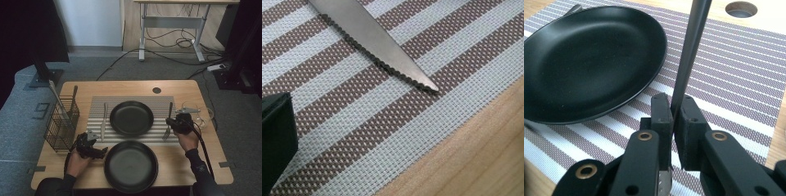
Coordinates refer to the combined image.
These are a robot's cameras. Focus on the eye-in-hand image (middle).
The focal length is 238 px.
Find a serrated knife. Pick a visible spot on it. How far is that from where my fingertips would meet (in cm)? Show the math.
Where the fingertips would meet: at (419, 117), depth ≈ 11.2 cm
Serrated knife: at (369, 33), depth ≈ 11.8 cm
Ahead = object depth - fingertip depth = 11.8 - 11.2 = 0.6 cm
Right of the fingertips ≈ -2.5 cm
Down from the fingertips ≈ -4.2 cm
Straight-line distance = √(ahead² + right² + down²) = √(0.6² + (-2.5)² + (-4.2)²) = 4.9 cm
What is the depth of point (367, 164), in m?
0.095
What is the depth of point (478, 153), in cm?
9.5
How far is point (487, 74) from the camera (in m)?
0.109
